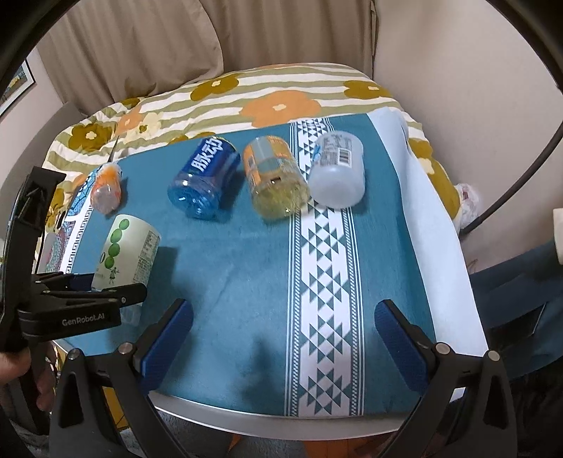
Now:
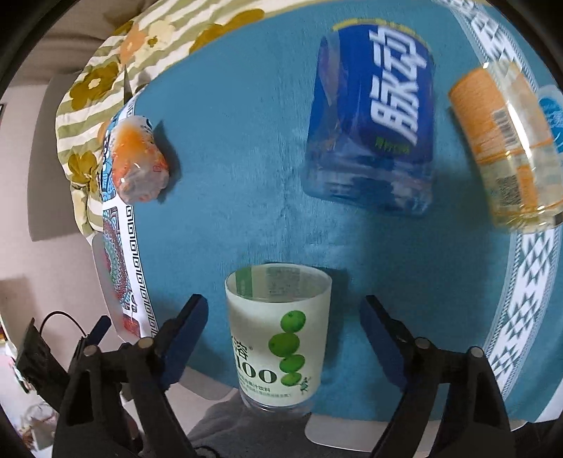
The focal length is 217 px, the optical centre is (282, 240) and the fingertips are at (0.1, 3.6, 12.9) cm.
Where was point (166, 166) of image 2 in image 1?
[120, 198]
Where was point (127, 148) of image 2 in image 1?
[107, 176]
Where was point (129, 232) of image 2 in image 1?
[77, 237]
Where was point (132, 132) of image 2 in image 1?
[112, 170]
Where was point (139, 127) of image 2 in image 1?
[117, 170]
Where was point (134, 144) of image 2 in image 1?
[111, 176]
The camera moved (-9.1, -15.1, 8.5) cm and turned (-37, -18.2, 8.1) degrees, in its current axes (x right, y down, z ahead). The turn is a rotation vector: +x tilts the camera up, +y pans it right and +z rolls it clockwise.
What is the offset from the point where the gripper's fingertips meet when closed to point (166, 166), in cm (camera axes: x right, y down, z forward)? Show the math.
In image 1: (120, 198)
Lens distortion: too large to triangulate
Depth by eye ≈ 18.2 cm
Right of the camera ≈ -11.4 cm
Down from the camera ≈ -7.2 cm
Offset = (right, down, depth) − fingertips = (-11.4, -7.2, 18.2) − (0.1, 3.6, 12.9) = (-11.5, -10.8, 5.3) cm
Between the fingers? no
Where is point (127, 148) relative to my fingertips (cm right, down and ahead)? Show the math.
In image 1: (107, 176)
Lens distortion: too large to triangulate
Depth by eye ≈ 14.9 cm
Right of the camera ≈ -14.3 cm
Down from the camera ≈ -8.5 cm
Offset = (right, down, depth) − fingertips = (-14.3, -8.5, 14.9) − (0.1, 3.6, 12.9) = (-14.4, -12.1, 2.0) cm
Between the fingers? no
